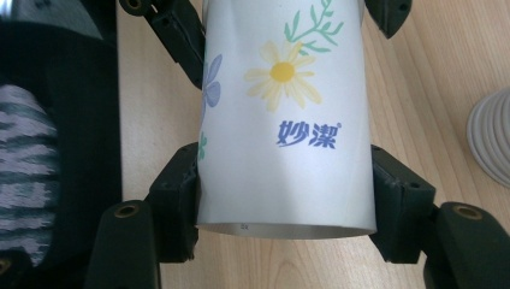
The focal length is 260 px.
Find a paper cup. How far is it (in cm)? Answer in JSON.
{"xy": [285, 159], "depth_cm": 6.4}
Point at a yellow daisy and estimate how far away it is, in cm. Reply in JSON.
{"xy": [280, 80], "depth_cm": 6.7}
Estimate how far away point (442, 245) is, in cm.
6.3
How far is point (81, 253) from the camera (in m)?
0.193
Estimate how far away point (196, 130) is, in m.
0.184
